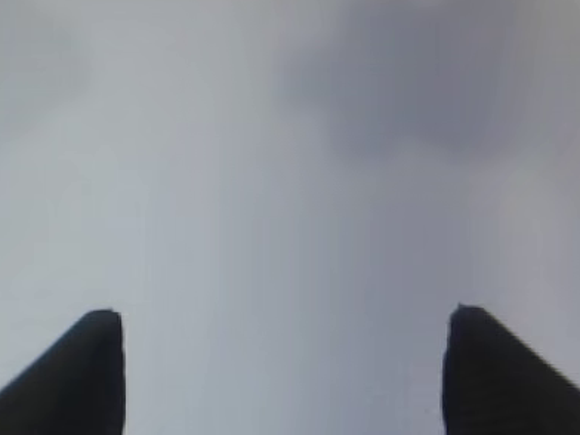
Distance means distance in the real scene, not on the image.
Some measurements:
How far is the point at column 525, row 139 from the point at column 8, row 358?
0.214 m.

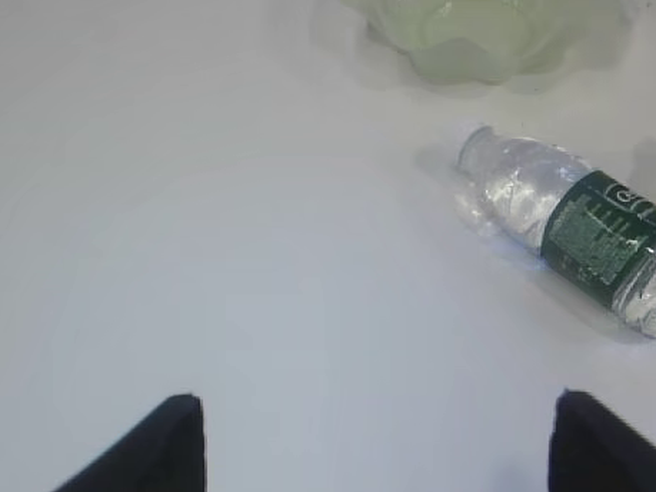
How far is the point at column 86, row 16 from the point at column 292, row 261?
0.325 m.

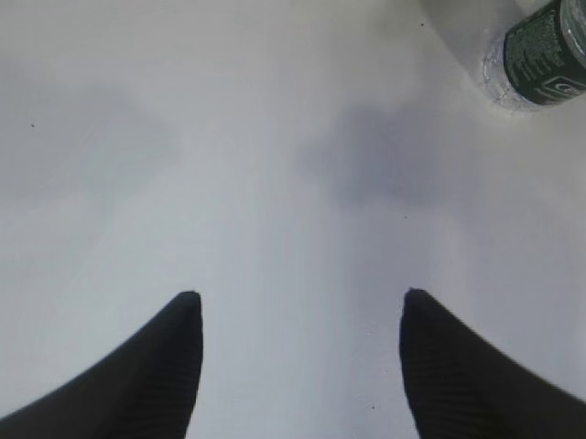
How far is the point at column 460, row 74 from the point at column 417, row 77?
0.031 m.

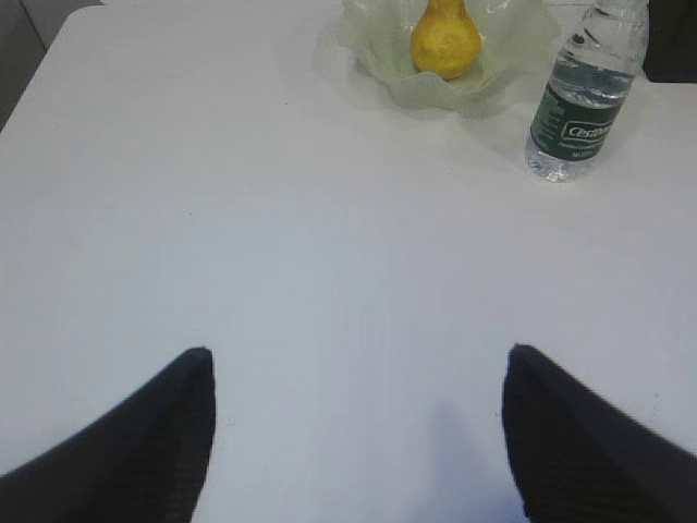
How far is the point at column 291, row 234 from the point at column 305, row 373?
0.114 m.

